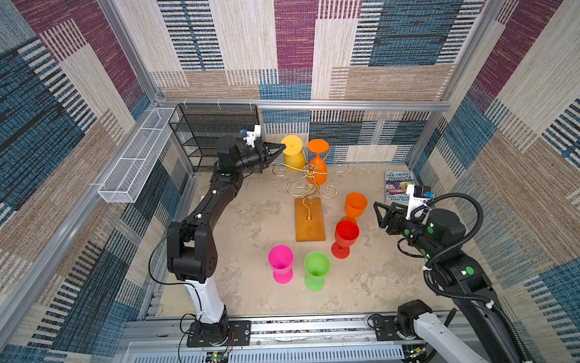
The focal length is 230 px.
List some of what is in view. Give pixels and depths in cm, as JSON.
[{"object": "pink plastic wine glass", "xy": [281, 257], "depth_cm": 81.1}, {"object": "green plastic wine glass", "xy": [317, 265], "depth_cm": 81.1}, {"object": "aluminium base rail", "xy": [342, 340], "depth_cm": 74.2}]
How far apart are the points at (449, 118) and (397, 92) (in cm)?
24.4
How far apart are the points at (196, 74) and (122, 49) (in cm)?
23.4
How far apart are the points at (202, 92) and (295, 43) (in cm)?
41.9
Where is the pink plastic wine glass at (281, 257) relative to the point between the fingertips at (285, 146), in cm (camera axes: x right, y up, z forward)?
-1.5, -38.7, 2.9
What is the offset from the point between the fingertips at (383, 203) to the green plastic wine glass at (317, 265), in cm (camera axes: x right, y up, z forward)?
-18.4, -22.5, 12.1
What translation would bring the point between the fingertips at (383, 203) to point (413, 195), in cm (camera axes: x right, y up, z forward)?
3.4, 2.9, -10.6
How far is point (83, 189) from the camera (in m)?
0.625
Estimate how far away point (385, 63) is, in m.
0.869
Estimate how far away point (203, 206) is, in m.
0.561
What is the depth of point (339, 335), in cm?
74.9
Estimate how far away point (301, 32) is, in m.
0.775
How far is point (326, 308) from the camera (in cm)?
80.3
